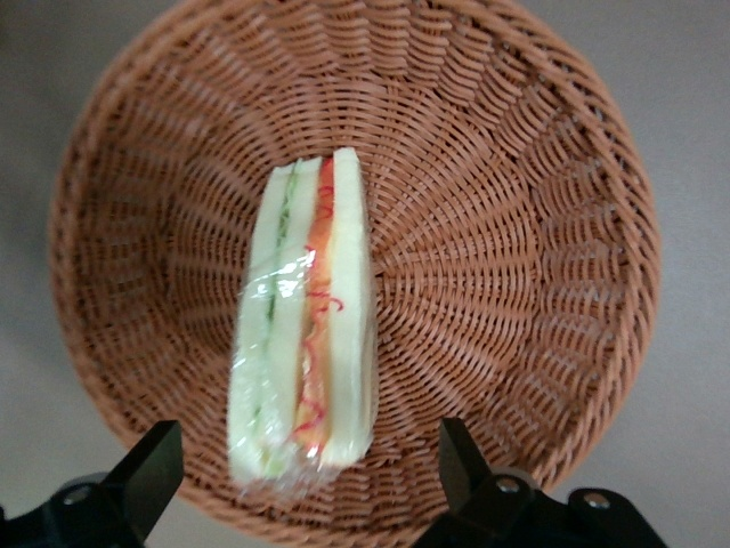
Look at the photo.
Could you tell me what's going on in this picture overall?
A round, brown woven basket sits on a plain grey surface, seen from above. Inside it, left of the middle, is a sandwich in clear wrapping with green and orange-red filling between white layers. Two black gripper fingers poke in from the bottom corners.
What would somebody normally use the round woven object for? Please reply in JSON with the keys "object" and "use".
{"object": "basket", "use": "holding or carrying things"}
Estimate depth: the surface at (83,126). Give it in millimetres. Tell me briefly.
The z-distance from the camera to the surface at (83,126) is 205mm.
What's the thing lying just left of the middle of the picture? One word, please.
Sandwich
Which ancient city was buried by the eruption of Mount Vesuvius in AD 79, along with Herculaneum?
Pompeii
